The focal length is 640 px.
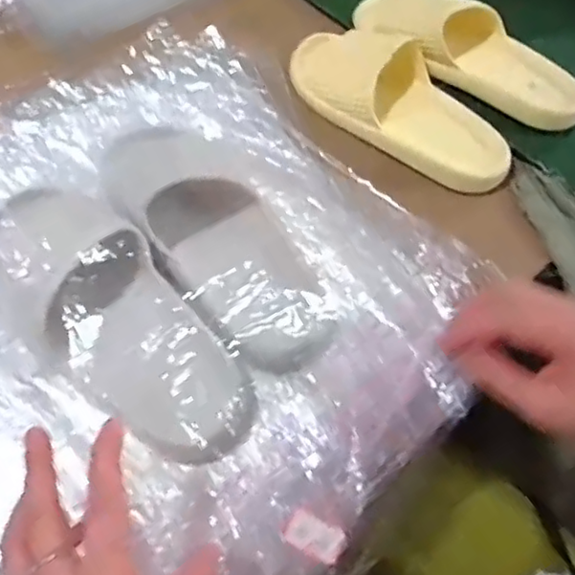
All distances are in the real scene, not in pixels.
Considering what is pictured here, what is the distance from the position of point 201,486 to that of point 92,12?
1.842ft

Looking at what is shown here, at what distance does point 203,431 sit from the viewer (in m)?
0.472

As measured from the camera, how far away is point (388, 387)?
0.500 m

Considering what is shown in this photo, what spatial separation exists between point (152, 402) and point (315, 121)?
33.2 centimetres

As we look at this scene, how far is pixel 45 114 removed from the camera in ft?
1.971

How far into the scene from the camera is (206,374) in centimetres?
48.0

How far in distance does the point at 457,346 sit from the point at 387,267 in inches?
5.79

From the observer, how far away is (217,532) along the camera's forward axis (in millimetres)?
446

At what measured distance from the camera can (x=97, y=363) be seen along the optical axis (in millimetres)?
449

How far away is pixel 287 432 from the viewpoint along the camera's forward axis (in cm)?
48.2

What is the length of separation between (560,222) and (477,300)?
24.0 centimetres

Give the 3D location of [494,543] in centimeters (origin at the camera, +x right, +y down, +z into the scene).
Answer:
(17.9, 21.5, 58.6)

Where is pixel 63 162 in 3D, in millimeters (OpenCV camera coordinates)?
(-206, -118, 587)

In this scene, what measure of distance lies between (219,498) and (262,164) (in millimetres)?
294

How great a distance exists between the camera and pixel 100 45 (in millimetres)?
723

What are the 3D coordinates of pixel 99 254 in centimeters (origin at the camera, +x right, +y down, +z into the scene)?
(-13.3, -2.5, 46.4)

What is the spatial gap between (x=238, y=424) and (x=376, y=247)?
0.186 meters

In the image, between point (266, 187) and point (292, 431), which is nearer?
point (292, 431)

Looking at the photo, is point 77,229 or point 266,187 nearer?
point 77,229

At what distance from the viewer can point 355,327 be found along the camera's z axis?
0.515m
